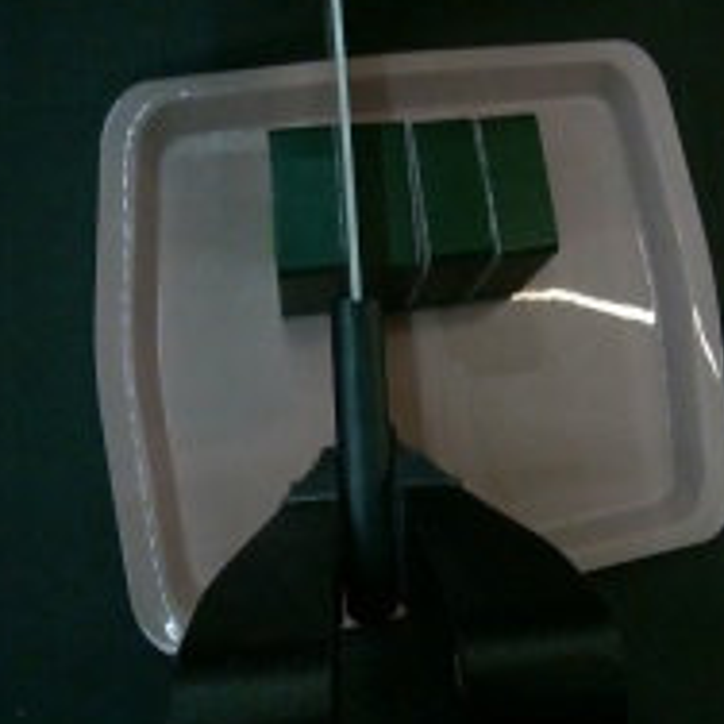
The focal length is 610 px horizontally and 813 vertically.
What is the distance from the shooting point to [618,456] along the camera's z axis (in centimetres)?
18.8

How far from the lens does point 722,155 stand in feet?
0.688

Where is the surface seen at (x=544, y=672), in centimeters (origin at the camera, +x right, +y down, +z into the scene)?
(2.2, 2.8, 7.2)

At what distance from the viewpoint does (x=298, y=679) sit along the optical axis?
71mm

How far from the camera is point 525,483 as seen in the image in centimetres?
18.3

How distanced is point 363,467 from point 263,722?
0.178 feet

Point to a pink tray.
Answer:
(190,502)

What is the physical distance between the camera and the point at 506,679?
7.1cm

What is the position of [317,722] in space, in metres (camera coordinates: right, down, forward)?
(-0.005, 0.032, 0.070)

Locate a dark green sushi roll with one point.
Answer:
[417,209]

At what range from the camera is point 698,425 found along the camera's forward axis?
18.6 centimetres

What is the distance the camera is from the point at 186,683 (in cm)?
7.0

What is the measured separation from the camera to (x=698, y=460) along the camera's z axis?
18.6 cm
